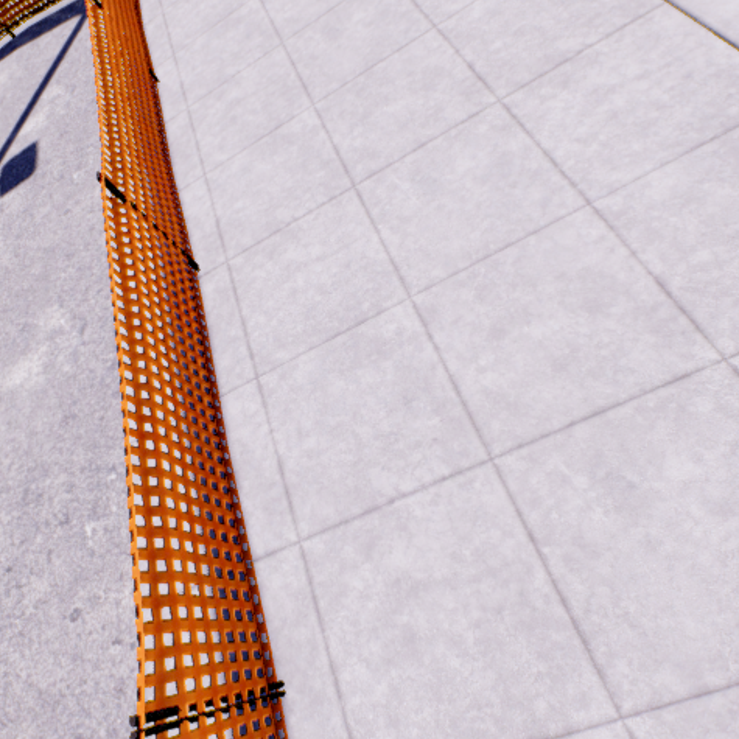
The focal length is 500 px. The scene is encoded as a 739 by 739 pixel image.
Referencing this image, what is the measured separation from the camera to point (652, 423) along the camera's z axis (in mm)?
2666

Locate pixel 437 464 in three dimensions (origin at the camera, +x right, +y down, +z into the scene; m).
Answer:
(0.39, 0.56, 2.93)

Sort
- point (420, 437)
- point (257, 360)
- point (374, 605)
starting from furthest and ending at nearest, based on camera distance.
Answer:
1. point (257, 360)
2. point (420, 437)
3. point (374, 605)

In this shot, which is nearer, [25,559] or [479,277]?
[479,277]

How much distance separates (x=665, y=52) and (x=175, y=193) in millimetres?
4137

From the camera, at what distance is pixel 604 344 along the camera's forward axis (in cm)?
291

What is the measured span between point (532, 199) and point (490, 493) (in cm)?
199

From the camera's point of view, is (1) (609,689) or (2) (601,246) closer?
(1) (609,689)

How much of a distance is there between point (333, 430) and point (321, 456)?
0.19 meters

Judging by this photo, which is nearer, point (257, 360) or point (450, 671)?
point (450, 671)

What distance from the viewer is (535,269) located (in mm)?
3246

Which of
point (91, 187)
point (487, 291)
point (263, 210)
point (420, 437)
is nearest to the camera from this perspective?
point (420, 437)

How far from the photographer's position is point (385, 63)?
4.62m

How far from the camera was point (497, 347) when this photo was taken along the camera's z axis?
311 cm

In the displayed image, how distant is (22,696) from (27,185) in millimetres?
6207

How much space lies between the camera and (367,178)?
4091mm

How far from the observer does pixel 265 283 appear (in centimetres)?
400

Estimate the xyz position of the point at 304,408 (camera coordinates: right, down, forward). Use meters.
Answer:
(-0.46, 0.27, 3.39)

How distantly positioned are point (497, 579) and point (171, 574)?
1613 millimetres

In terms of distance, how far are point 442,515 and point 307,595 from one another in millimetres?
920

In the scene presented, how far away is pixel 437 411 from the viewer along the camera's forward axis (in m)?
3.07

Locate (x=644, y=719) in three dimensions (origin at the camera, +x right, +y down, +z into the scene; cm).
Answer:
(116, 149, 219)

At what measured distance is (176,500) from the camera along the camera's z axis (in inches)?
99.0
